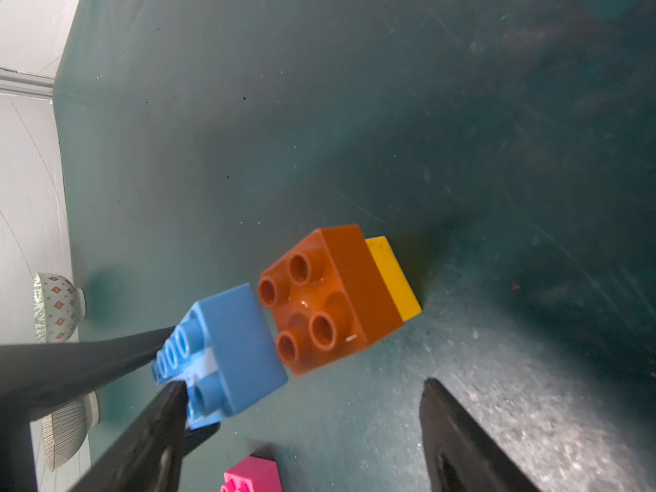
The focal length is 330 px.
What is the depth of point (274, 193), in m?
0.20
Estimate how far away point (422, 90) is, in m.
0.13
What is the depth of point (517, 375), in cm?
11.0
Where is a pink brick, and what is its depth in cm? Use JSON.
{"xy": [251, 491], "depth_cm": 18.7}
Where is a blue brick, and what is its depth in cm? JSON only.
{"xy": [218, 352], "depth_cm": 9.7}
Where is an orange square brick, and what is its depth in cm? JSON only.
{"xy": [327, 298], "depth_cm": 9.1}
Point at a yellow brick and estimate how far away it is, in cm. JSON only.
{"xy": [397, 277], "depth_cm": 13.5}
